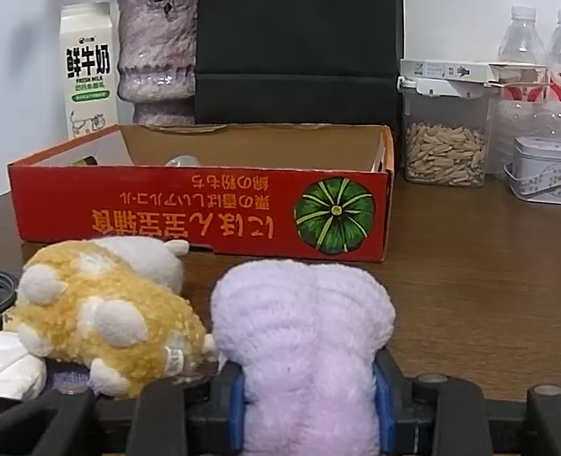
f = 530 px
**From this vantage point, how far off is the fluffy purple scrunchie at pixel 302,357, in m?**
I'd say 0.112 m.

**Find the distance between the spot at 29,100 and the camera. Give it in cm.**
Roughly 88.5 cm.

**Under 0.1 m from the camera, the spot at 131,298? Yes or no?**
no

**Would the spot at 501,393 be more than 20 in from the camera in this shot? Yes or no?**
no

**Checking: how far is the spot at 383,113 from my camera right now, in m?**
Looks like 0.590 m.

